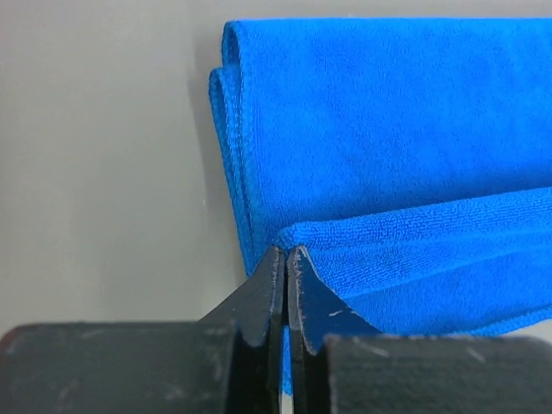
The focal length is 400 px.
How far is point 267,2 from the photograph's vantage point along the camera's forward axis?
0.210 m

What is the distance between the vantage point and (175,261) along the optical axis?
18.5cm

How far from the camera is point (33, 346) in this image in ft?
0.110

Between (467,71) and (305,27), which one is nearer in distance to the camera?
(305,27)

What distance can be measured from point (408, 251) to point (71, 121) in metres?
0.162

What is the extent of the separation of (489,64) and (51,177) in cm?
22.9

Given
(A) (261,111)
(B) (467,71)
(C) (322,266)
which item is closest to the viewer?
(C) (322,266)

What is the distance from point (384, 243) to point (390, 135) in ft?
0.196

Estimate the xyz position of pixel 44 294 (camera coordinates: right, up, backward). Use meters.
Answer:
(-0.099, -0.038, -0.170)

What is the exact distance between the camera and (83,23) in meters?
0.185

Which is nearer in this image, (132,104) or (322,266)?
(322,266)

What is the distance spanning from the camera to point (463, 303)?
0.205 m

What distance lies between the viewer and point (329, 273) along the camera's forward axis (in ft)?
0.512

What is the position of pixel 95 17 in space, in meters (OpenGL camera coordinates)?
(-0.086, 0.090, -0.187)

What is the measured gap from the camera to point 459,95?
0.206 meters

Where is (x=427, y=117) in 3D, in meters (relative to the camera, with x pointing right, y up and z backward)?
(0.078, 0.046, -0.201)

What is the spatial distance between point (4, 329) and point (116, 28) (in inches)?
5.62

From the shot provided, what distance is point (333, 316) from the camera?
0.271 feet

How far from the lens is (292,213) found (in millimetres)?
176

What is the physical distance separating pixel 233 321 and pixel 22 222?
13.7 cm

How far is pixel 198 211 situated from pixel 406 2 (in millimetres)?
175

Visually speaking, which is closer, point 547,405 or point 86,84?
point 547,405

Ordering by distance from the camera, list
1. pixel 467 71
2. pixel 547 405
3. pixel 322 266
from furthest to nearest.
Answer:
1. pixel 467 71
2. pixel 322 266
3. pixel 547 405
